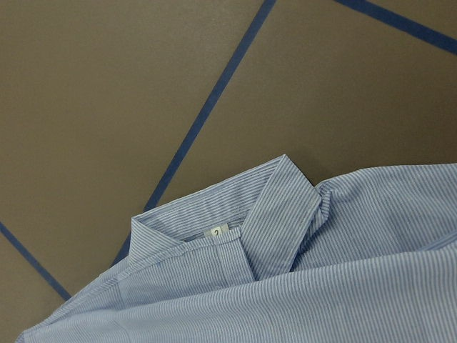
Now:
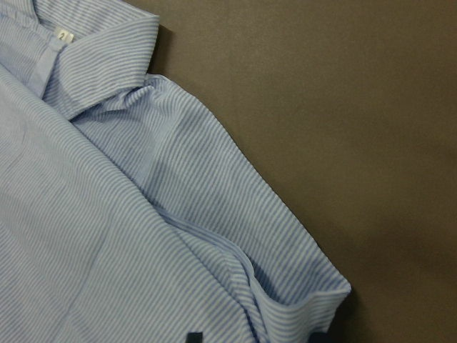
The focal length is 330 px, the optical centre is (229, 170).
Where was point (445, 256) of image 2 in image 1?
out of view
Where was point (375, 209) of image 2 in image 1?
out of view
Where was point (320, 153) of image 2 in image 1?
out of view
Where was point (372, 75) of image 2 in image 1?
out of view
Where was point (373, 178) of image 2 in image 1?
out of view
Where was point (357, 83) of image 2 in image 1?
out of view
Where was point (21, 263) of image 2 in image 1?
out of view
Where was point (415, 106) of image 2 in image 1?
out of view
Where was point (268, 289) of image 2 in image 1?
out of view
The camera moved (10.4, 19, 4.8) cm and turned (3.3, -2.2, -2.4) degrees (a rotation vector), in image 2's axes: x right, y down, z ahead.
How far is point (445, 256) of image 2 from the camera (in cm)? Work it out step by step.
In image 1: out of view, so can't triangulate
Depth by eye ≈ 15.0 cm
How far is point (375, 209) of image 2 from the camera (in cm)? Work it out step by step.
In image 1: out of view, so can't triangulate
Depth by eye ≈ 16.3 cm
